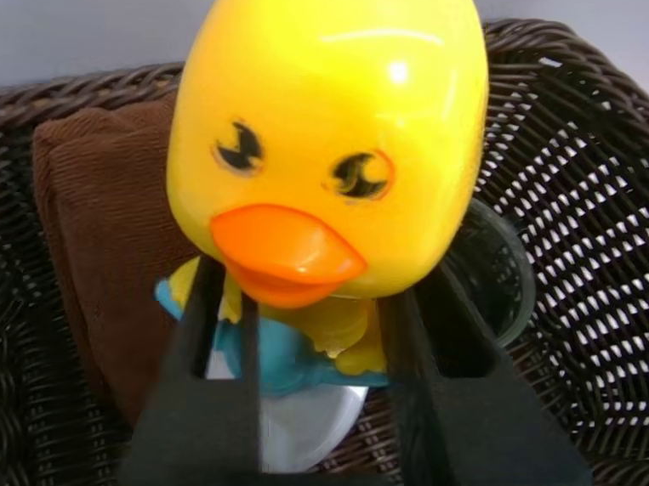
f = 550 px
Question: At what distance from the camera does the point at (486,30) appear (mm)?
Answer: About 236 mm

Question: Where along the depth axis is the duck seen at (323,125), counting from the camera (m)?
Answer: About 0.079 m

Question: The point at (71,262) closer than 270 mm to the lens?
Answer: Yes

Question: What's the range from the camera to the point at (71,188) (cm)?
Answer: About 18.0 cm

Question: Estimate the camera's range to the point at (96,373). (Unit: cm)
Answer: About 21.4 cm

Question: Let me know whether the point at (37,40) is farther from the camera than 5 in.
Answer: Yes

